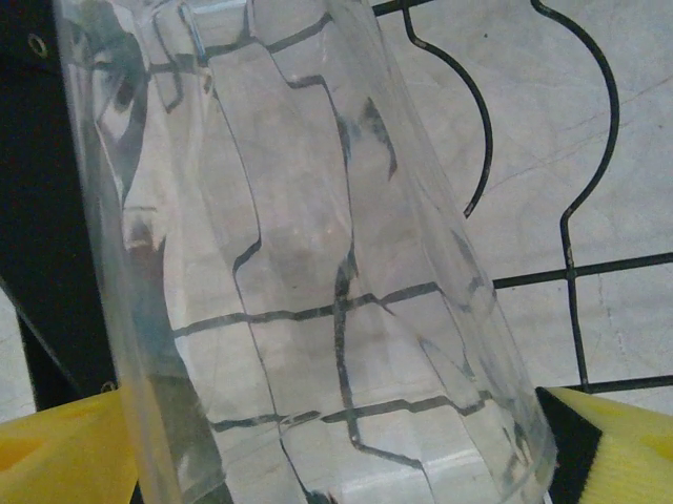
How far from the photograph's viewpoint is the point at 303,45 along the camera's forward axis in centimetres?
14.9

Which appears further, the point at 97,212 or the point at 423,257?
the point at 423,257

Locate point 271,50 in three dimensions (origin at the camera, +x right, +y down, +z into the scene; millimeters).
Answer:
(-22, -75, 151)

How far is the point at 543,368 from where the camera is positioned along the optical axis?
0.150 meters

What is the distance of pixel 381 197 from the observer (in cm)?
15.1

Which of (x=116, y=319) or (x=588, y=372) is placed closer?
(x=116, y=319)

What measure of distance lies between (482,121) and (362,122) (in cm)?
4.2

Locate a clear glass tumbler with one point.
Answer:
[315, 273]

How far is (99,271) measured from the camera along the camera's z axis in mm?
119

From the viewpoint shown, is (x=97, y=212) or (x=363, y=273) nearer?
(x=97, y=212)

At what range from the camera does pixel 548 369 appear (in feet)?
0.492

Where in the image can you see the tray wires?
(565, 243)

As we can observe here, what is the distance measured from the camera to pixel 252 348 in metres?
0.155

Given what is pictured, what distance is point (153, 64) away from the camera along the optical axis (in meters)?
0.147

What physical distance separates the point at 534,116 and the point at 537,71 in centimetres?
1.5

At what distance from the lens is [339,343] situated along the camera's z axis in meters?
0.157

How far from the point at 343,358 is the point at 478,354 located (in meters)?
0.050

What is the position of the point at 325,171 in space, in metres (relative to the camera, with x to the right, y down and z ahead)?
(-0.002, -0.030, 0.153)

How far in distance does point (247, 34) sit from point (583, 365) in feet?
0.563
